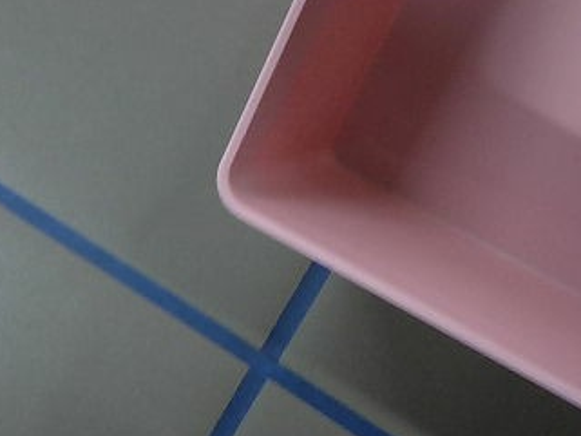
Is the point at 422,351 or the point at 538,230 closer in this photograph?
the point at 538,230

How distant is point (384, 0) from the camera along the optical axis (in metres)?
0.33

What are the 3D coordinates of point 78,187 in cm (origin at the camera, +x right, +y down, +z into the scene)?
(-10.0, -1.5, 41.6)

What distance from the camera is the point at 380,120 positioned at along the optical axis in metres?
0.36

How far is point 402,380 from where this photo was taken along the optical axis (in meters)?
0.38

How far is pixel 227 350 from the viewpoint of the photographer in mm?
405

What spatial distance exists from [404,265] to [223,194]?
0.222 ft

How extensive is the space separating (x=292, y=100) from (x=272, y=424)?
17.2 cm

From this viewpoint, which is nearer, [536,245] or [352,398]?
[536,245]

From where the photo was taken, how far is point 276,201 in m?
0.30

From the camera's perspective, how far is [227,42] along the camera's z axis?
383 millimetres

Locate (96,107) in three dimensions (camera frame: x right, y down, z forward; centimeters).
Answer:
(-9.0, -5.2, 40.7)

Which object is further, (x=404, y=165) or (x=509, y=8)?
(x=404, y=165)

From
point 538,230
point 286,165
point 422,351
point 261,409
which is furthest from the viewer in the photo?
point 261,409

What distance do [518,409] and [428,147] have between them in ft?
0.40

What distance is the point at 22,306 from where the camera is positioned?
434 millimetres

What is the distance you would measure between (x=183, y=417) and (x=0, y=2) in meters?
0.21

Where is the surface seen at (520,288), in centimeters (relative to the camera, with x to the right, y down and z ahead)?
(9.1, 2.8, 32.9)

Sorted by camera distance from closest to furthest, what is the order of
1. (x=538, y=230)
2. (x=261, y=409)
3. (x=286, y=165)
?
(x=286, y=165)
(x=538, y=230)
(x=261, y=409)

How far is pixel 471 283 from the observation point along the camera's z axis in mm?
311

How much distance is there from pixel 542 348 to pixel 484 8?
0.15 meters

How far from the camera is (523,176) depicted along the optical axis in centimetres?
34.7

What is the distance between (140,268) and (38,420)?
9.6cm
